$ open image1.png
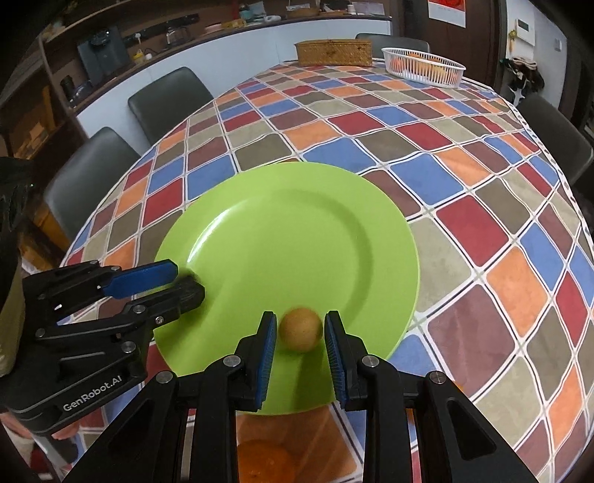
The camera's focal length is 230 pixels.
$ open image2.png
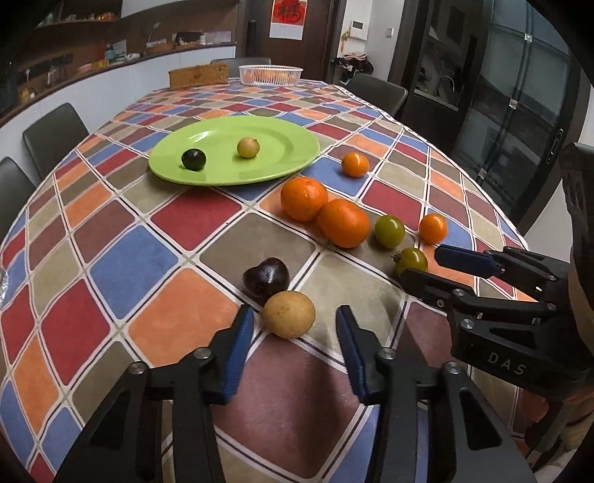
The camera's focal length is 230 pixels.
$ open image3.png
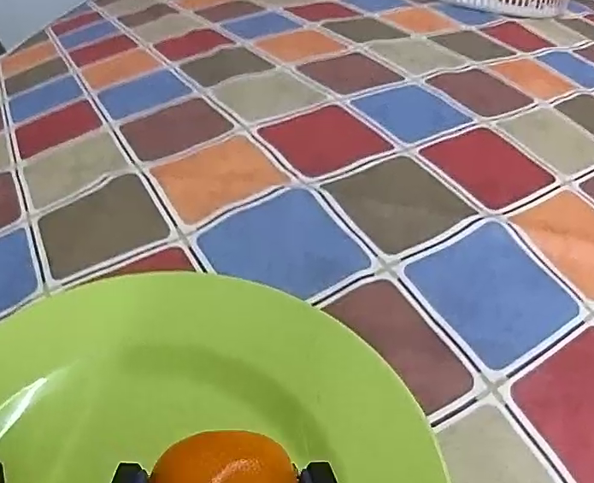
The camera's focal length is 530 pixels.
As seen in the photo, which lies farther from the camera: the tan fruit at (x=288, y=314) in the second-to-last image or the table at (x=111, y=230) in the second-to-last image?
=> The table
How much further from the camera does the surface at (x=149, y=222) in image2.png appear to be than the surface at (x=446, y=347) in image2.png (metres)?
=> 0.047 meters
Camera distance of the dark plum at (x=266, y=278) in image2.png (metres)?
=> 0.133 meters
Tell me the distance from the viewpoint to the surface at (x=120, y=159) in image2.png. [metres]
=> 0.261 meters
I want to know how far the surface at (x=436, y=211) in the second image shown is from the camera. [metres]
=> 0.245 meters
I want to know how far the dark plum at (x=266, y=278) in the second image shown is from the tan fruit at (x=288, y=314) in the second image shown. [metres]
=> 0.027 meters
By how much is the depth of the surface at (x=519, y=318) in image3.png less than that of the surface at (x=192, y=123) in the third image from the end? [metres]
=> 0.198 meters
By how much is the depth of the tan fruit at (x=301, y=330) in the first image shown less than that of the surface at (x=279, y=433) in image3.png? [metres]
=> 0.054 meters
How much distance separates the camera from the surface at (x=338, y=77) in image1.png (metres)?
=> 0.459 meters
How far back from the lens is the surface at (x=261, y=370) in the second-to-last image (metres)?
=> 0.116 meters
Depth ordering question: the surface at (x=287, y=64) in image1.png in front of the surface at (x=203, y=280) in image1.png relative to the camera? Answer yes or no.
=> No
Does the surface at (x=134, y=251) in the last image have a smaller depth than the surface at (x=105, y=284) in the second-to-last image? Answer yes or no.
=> No
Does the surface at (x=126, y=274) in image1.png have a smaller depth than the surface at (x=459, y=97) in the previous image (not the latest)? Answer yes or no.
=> Yes
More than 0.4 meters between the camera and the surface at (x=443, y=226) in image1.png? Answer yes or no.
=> No
